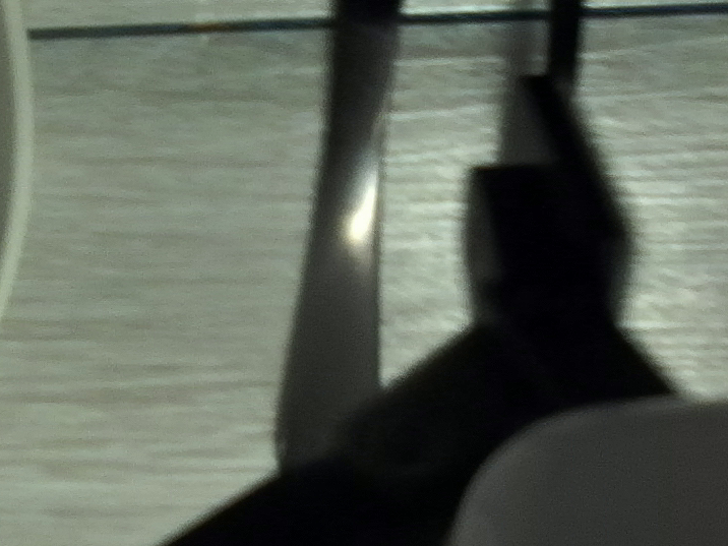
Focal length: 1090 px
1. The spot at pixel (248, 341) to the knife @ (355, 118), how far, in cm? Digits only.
5.4
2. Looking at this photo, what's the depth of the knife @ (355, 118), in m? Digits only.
0.187
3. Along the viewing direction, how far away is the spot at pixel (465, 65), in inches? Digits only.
7.2
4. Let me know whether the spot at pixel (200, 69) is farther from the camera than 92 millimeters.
yes
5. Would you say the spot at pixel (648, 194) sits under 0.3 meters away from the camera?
yes
